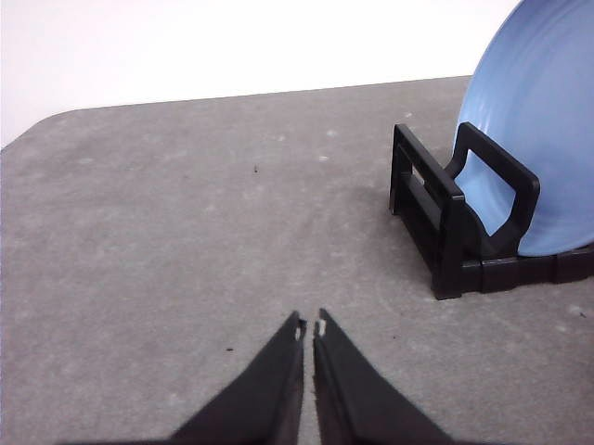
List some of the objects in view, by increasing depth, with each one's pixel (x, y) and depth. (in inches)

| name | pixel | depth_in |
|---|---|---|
| black dish rack | [451, 239] | 10.2 |
| blue plate | [531, 91] | 13.1 |

